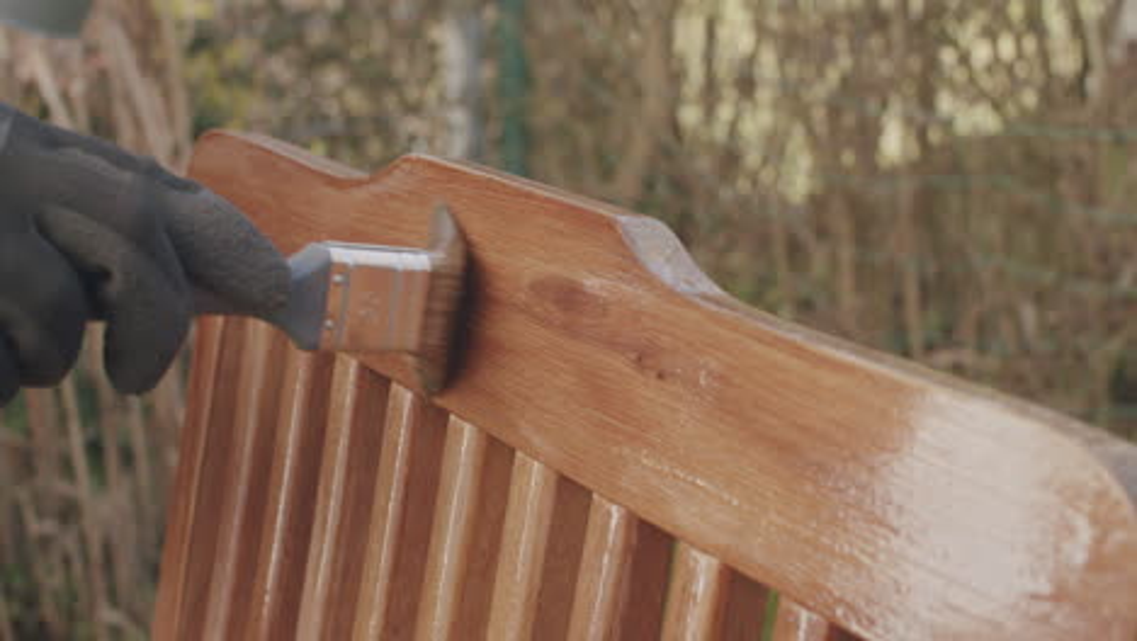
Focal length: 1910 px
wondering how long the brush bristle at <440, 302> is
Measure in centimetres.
8.9

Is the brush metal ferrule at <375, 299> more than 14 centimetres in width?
nope

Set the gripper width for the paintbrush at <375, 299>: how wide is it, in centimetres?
5.0

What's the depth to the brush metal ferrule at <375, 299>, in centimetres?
89.7

